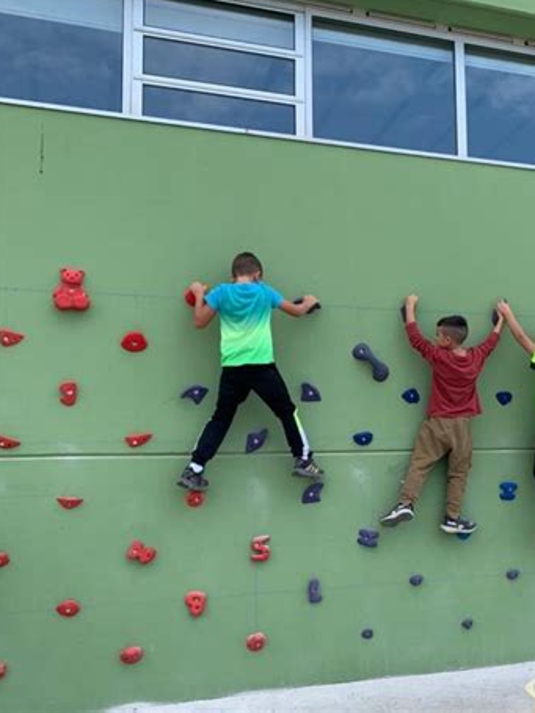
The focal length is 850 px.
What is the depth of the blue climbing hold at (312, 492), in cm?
561.9
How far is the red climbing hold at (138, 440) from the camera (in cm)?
529.3
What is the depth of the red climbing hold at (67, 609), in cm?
505.1
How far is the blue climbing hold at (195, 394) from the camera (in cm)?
544.1
